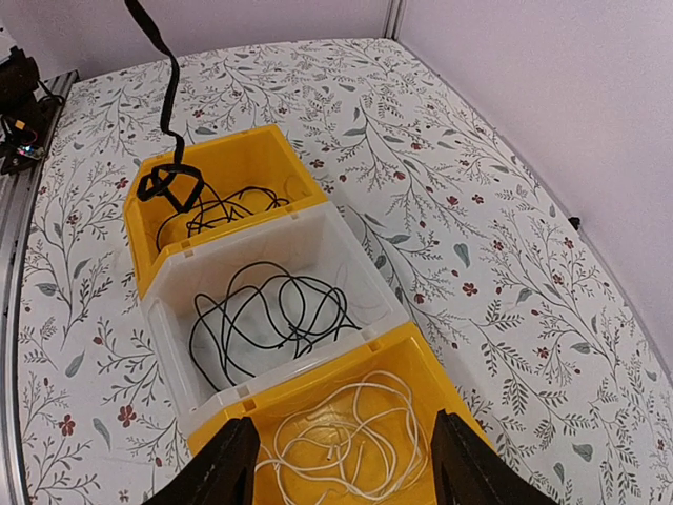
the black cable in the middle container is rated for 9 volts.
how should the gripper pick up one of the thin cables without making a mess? pinch a single loop and lift it slowly so the rest doesn't tangle or get dragged out.
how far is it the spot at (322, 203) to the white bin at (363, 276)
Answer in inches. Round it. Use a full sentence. A straight line from the spot at (322, 203) to the white bin at (363, 276) would be 3 in long.
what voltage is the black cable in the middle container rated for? it's rated for 9 volts.
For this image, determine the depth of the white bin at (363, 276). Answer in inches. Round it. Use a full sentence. The white bin at (363, 276) has a depth from the camera of 11 in.
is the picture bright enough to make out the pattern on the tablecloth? yes, the lighting is good enough to see the floral pattern clearly.
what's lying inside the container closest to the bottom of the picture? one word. cable
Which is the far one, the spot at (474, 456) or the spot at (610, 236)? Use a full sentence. Comparing the spot at (474, 456) with the spot at (610, 236), the object at greater depth is the spot at (610, 236).
